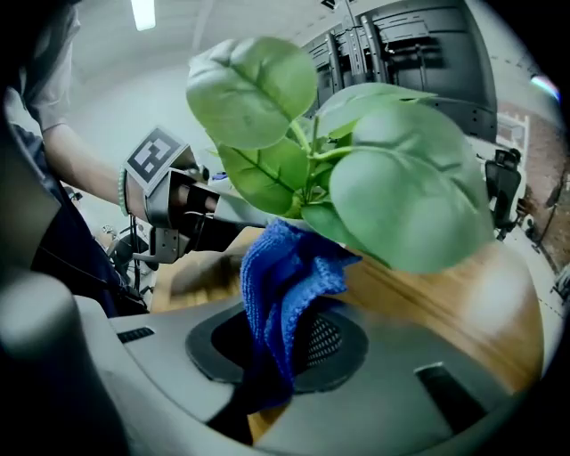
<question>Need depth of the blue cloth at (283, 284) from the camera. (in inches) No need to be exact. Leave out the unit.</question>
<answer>3</answer>
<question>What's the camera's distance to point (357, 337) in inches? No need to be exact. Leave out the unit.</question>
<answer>2</answer>
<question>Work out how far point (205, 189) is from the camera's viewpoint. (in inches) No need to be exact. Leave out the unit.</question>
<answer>5</answer>
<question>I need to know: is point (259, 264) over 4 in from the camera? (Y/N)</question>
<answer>N</answer>
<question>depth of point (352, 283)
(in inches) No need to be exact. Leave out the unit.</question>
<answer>6</answer>
